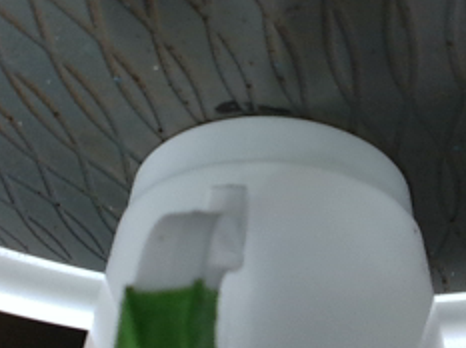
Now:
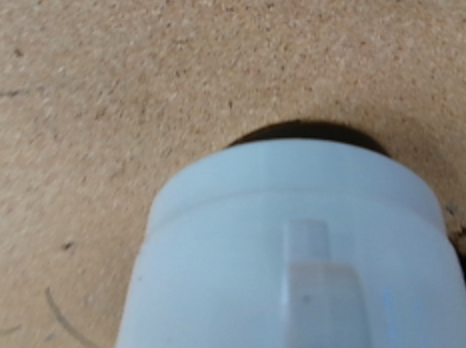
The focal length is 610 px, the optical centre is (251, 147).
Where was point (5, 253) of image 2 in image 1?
out of view
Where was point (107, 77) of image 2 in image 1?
out of view
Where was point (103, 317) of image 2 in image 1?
out of view
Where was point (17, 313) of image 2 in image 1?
out of view
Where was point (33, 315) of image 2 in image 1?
out of view
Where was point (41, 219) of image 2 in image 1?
out of view
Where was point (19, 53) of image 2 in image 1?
out of view
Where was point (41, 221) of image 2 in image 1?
out of view
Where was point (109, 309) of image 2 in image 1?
out of view
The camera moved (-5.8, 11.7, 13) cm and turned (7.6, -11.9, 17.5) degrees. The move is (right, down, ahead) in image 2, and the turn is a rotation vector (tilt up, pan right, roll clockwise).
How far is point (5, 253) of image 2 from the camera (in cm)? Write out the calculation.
Match in image 1: out of view, so can't triangulate
Depth ≈ 39.6 cm
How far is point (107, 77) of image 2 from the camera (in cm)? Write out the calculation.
Match in image 1: out of view, so can't triangulate
Depth ≈ 30.2 cm
